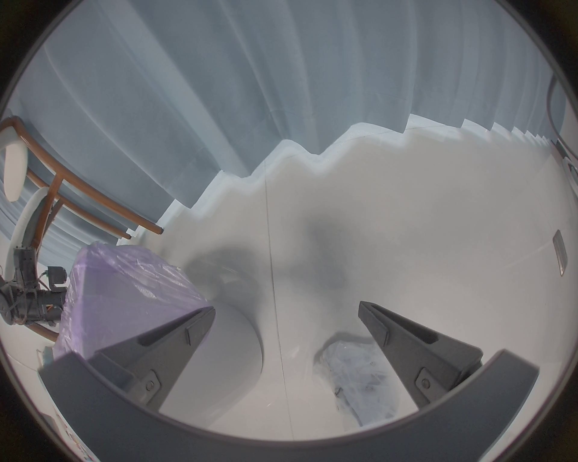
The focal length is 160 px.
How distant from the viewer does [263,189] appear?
0.353 metres

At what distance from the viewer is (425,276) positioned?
0.561ft

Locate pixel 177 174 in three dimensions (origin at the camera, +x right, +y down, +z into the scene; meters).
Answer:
(-0.260, -0.136, 0.304)

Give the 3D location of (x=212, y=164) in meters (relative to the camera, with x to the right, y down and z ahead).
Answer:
(-0.199, -0.179, 0.366)

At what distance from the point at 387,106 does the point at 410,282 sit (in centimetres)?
36.2

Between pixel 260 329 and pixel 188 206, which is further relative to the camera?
pixel 188 206

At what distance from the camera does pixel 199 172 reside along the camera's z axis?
346 millimetres

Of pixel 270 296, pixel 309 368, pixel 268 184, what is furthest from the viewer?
pixel 268 184

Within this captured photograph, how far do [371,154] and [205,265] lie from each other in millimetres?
438

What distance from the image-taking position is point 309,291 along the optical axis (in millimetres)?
227

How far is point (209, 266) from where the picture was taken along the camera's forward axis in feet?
1.029

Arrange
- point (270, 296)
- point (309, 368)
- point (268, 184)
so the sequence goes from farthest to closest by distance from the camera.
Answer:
point (268, 184) > point (270, 296) > point (309, 368)

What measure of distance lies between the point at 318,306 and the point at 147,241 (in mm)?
651

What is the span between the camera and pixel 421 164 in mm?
235

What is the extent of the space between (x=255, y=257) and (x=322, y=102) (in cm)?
31.3

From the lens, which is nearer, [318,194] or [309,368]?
[309,368]

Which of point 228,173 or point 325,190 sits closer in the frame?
point 325,190

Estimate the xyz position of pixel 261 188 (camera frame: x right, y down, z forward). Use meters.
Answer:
(-0.063, -0.102, 0.357)

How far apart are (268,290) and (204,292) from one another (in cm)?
15.1

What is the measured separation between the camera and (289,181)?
335 mm

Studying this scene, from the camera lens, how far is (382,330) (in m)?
0.065

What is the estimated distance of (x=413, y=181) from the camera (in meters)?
0.230

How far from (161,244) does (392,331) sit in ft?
1.957
